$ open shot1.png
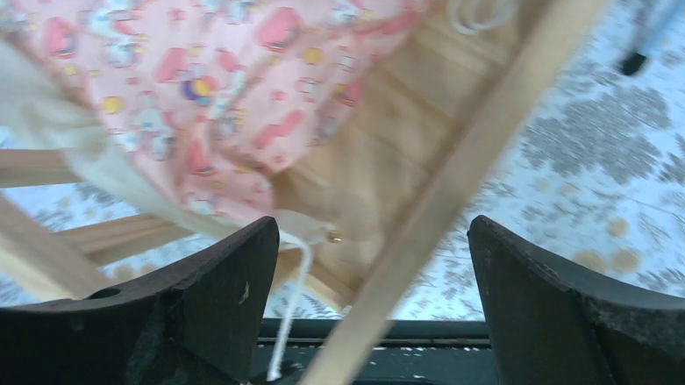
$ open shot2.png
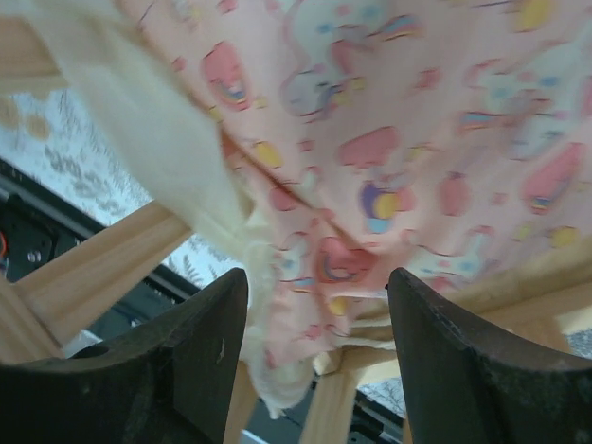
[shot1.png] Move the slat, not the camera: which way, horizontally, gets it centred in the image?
right
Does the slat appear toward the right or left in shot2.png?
left
